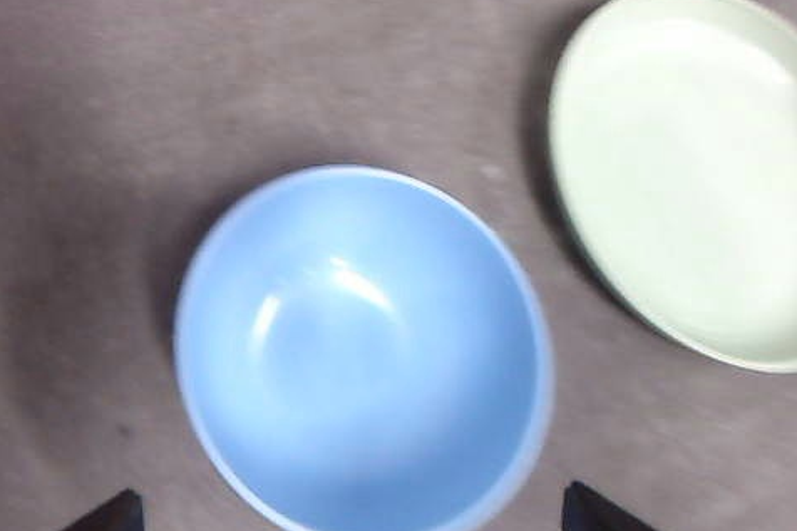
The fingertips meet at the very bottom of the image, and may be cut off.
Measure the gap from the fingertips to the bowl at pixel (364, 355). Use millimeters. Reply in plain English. Measured from the fingertips, the bowl at pixel (364, 355) is 191 mm away.
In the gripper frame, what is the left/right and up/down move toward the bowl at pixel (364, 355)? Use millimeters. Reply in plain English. Aligning the claw with the bowl at pixel (364, 355) in the tool frame takes 2 mm to the right and 50 mm down.
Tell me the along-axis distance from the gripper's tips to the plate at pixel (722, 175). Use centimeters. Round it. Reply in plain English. The plate at pixel (722, 175) lies ahead of the gripper tips, along the gripper axis, by 30 cm.
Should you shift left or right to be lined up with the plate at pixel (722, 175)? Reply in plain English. In this image, the plate at pixel (722, 175) sits on the gripper's right.
